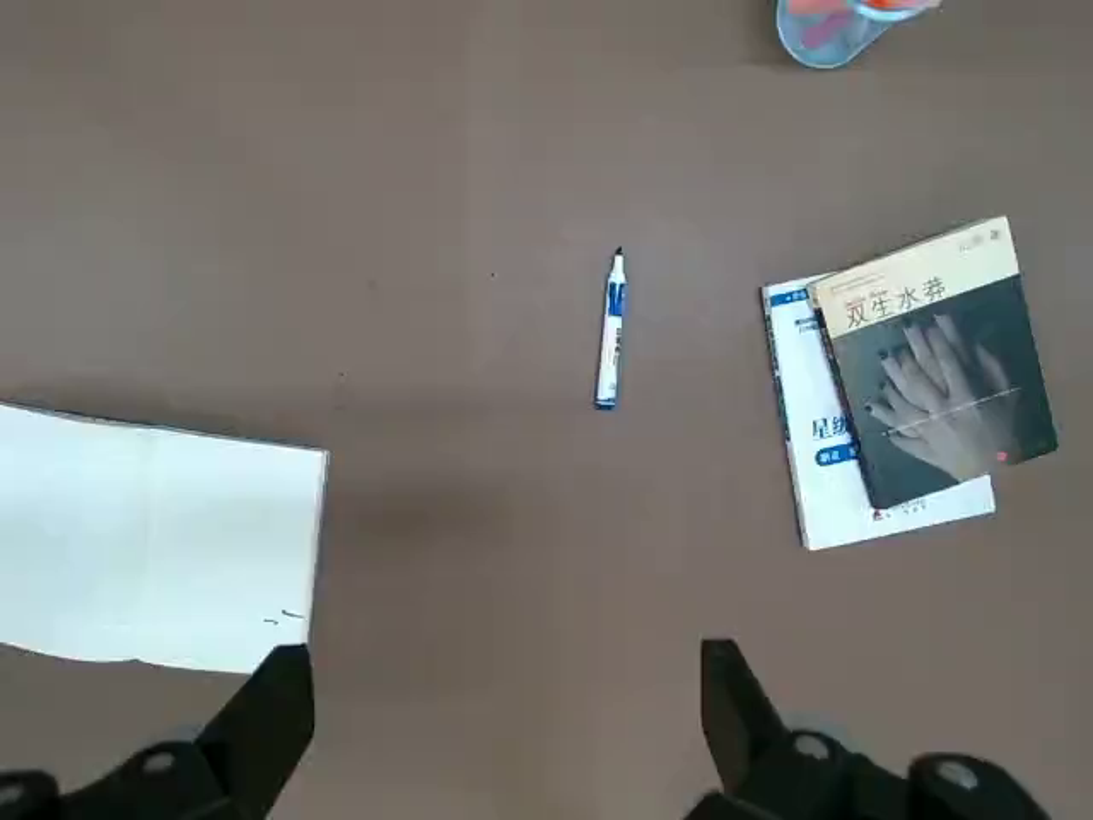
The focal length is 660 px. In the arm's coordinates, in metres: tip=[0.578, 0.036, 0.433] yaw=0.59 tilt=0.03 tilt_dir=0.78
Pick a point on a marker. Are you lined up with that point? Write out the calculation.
Marker: at (617, 281)
Spot straight below the gripper: (526, 422)
Offset right in the picture: about 0.078 m
Offset up in the picture: about 0.120 m
Picture right, in the arm's axes = (cos(yaw), sin(yaw)) = (cos(0.59), sin(0.59)) = (0.831, 0.556)
Picture up, in the arm's axes = (-sin(yaw), cos(yaw)) = (-0.556, 0.831)
Move = offset right * picture right + offset up * picture up = 0.078 * (0.831, 0.556) + 0.120 * (-0.556, 0.831) = (-0.002, 0.143) m
Goal = tip + move = (0.578, 0.036) + (-0.002, 0.143) = (0.576, 0.179) m
Distance to move = sqrt((-0.002)^2 + 0.143^2) = 0.143 m
Lined up (within 0.02 m)? 0.143 >= 0.02, so no
